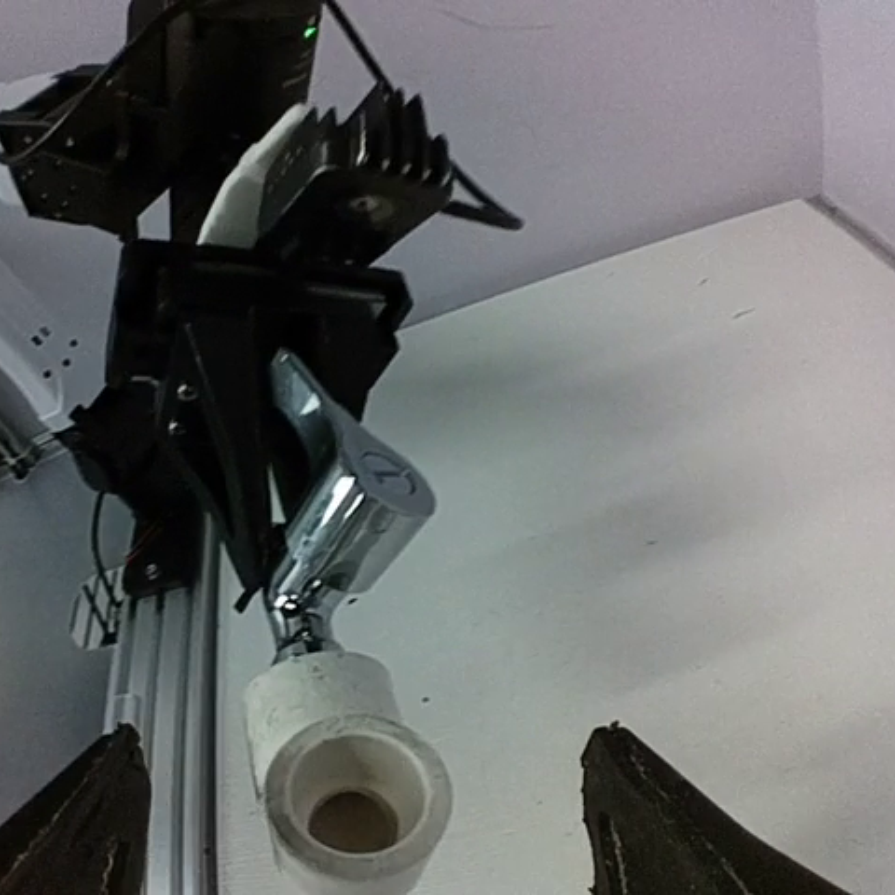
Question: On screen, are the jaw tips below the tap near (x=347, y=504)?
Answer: Yep.

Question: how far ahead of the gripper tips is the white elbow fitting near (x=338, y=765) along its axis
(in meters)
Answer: 0.014 m ahead.

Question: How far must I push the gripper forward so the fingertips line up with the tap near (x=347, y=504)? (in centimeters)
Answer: Estimated 6.8 cm.

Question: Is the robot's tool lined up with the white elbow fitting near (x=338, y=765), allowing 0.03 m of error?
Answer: yep

